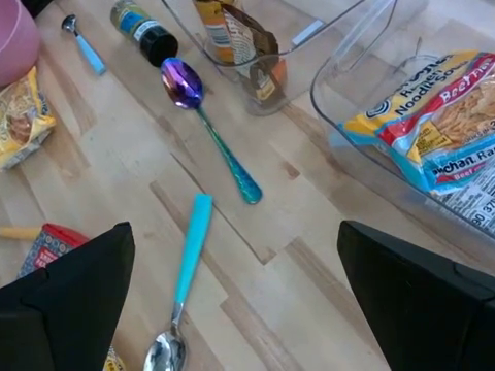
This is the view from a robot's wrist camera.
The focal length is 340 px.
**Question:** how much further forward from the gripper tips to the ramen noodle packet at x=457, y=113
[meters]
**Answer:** 0.153 meters.

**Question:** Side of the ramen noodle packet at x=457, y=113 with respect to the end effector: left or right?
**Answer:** My answer: right.

